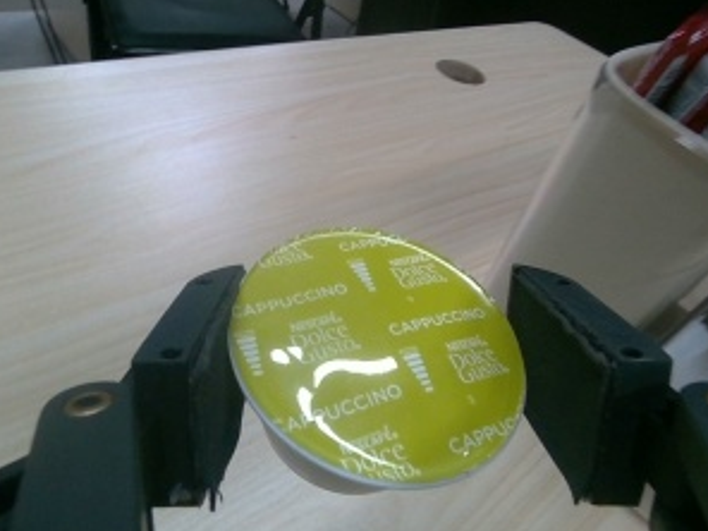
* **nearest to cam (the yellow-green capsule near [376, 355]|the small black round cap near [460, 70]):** The yellow-green capsule
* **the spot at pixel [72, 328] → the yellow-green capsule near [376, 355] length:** 18.6 centimetres
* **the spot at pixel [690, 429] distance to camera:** 6.3 centimetres
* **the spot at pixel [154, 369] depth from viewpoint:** 6.6 centimetres
